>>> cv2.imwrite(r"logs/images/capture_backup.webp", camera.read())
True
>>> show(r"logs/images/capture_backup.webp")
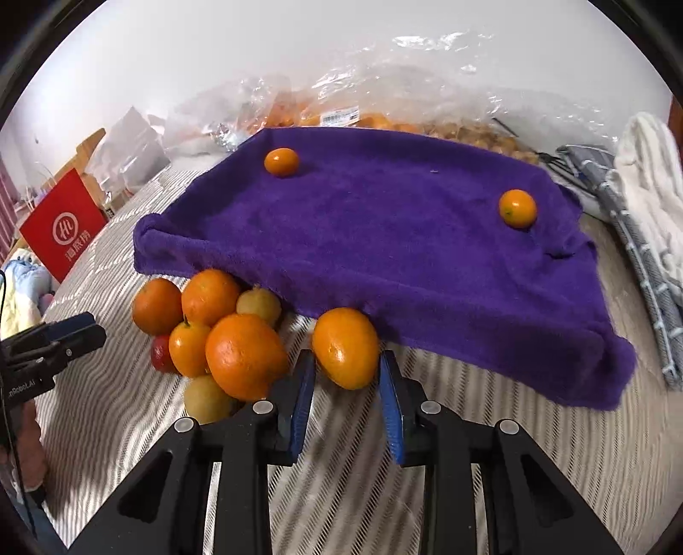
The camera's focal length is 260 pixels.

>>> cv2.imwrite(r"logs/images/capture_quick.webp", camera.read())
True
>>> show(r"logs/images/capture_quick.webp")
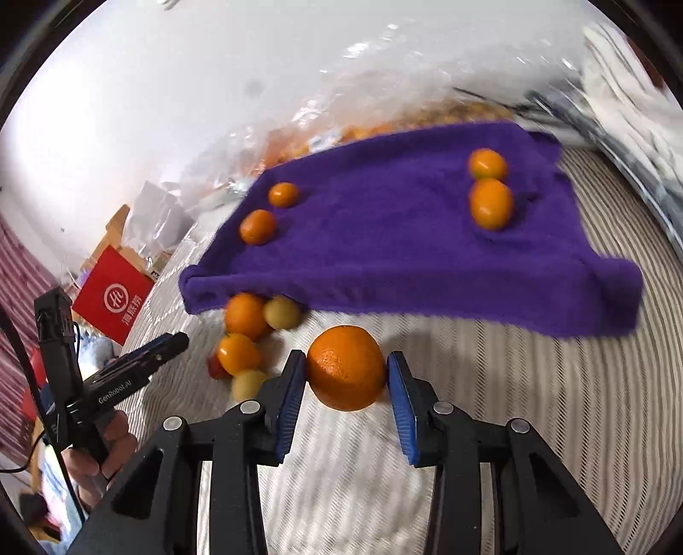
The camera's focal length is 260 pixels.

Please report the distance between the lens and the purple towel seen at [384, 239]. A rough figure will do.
8 inches.
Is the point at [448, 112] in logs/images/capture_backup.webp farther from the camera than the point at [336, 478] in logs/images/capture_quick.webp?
Yep.
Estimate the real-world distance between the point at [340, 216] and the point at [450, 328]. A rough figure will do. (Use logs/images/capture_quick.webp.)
6 inches.
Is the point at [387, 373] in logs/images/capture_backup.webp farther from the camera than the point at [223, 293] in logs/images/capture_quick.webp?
Nope.
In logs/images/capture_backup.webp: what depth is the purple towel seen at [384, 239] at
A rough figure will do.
7 inches.
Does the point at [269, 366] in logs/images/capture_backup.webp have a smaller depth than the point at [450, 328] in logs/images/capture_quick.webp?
Yep.
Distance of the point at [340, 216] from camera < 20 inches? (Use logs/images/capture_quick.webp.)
Yep.
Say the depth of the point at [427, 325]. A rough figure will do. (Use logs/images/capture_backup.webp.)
5 inches.
